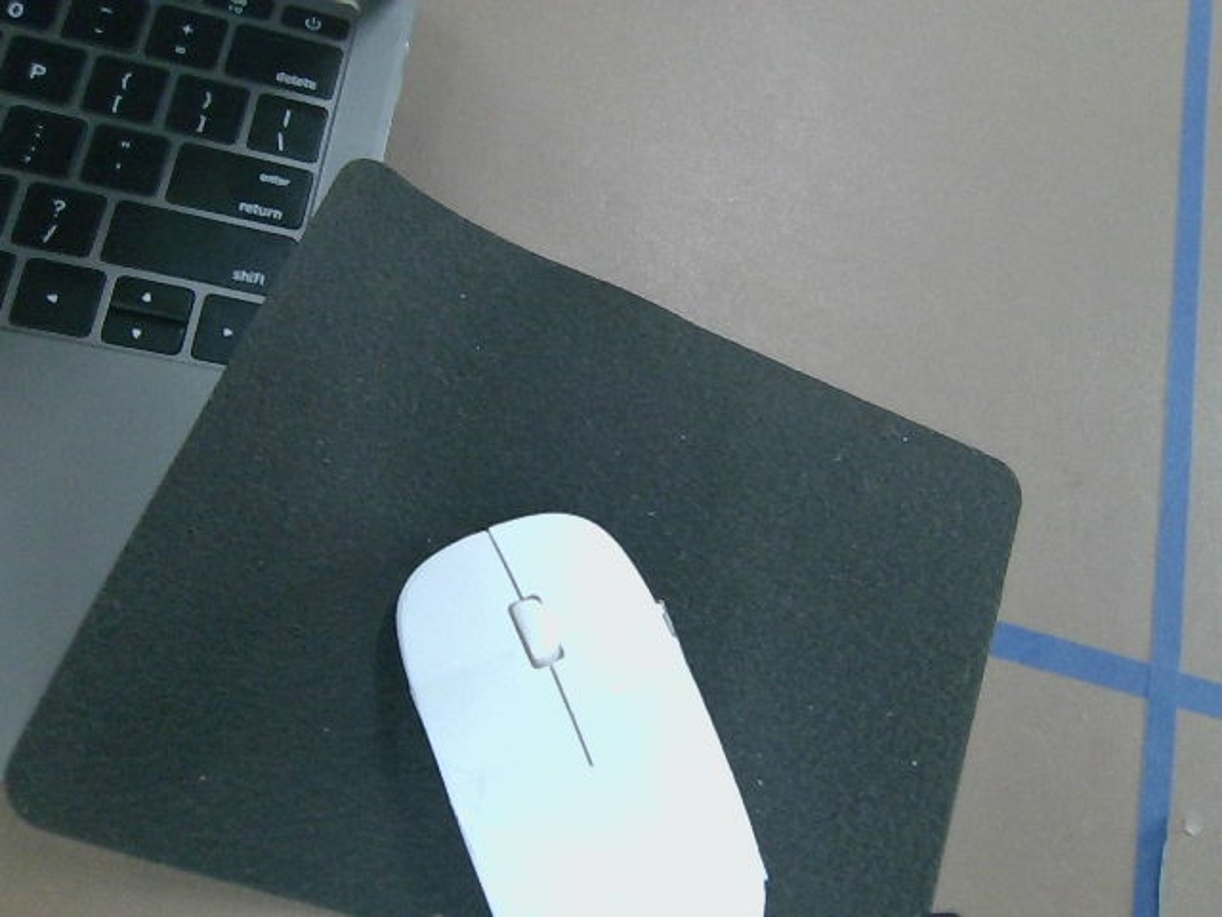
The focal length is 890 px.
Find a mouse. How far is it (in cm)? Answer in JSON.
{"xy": [596, 801], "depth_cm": 18.4}
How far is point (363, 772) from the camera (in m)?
0.194
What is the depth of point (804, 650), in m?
0.226
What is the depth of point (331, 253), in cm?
21.7
